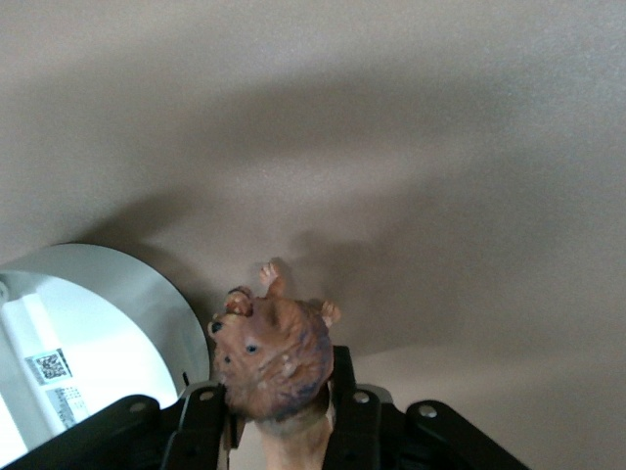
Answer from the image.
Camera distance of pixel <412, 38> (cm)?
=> 14.6
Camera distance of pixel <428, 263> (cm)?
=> 16.8
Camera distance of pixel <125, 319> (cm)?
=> 14.4
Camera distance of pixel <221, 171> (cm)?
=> 16.4
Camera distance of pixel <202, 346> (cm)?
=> 18.1
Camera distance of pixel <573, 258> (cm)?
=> 16.4
